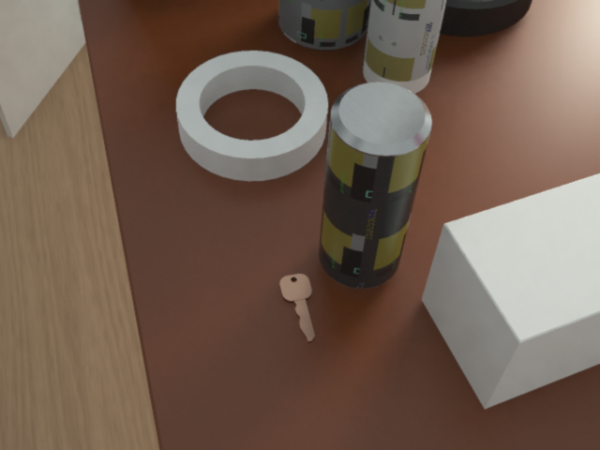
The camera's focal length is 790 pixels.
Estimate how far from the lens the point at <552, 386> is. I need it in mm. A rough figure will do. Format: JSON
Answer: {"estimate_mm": 466}
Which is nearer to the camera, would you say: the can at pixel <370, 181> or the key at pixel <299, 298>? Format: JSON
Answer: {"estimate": "can"}
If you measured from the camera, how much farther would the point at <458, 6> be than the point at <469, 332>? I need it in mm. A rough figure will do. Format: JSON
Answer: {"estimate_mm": 182}
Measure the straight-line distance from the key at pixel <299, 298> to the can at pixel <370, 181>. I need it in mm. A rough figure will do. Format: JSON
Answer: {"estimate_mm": 112}
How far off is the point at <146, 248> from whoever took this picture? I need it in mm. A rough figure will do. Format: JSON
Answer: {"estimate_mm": 516}
